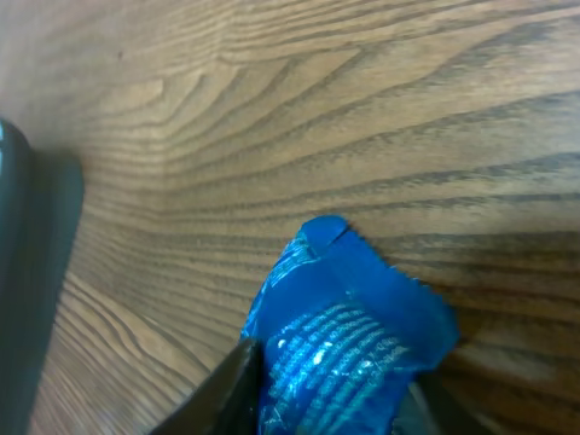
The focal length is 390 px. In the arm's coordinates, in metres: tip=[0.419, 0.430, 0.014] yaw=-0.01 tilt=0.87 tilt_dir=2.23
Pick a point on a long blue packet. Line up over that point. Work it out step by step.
Long blue packet: at (354, 326)
Where the gripper would land: (321, 359)
Gap right in the image ≈ 0.013 m
Gap up in the image ≈ 0.009 m
Image right, in the arm's axes = (cos(yaw), sin(yaw)) = (cos(-0.01), sin(-0.01)) = (1.000, -0.010)
Image up, in the arm's axes = (-sin(yaw), cos(yaw)) = (0.010, 1.000)
Move = gap right × image right + gap up × image up = 0.013 × (1.000, -0.010) + 0.009 × (0.010, 1.000) = (0.013, 0.009) m
Goal = tip + move = (0.419, 0.430) + (0.013, 0.009) = (0.432, 0.439) m
Length of the move = √(0.013² + 0.009²) = 0.016 m
Lined up to begin with (within 0.02 m)? 0.016 < 0.02, so yes
